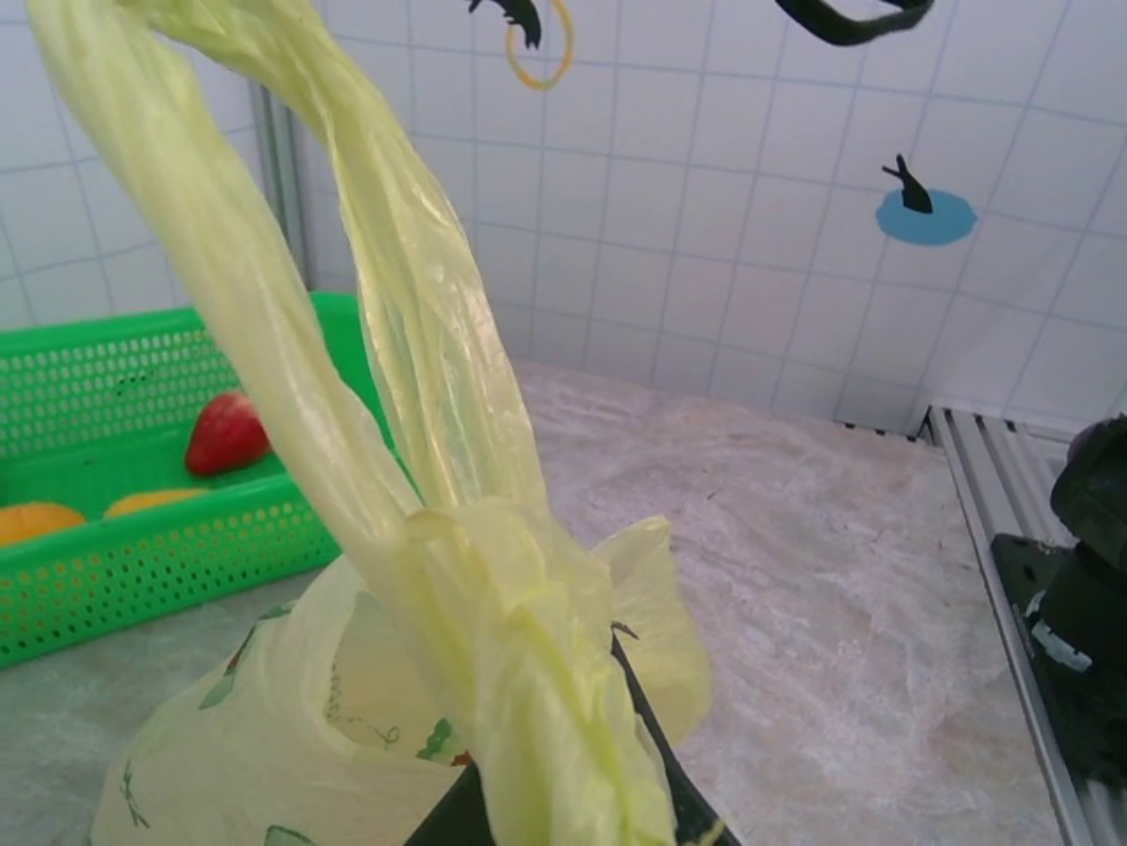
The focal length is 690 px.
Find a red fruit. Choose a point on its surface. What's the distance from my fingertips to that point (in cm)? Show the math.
Where the fingertips would meet: pixel (571, 664), depth ≈ 9.6 cm
Red fruit: pixel (229, 436), depth ≈ 49.7 cm
Forward = object depth − fingertip depth = 49.7 − 9.6 = 40.1 cm
Right of the fingertips ≈ -24.1 cm
Down from the fingertips ≈ -2.6 cm
Straight-line distance = √(forward² + right² + down²) = √(40.1² + (-24.1)² + (-2.6)²) = 46.9 cm
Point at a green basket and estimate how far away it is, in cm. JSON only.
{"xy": [103, 397], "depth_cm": 51.7}
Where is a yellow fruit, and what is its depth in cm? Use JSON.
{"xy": [44, 515], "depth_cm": 36.7}
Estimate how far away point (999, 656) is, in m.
0.427
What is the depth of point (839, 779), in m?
0.349
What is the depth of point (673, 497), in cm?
54.2
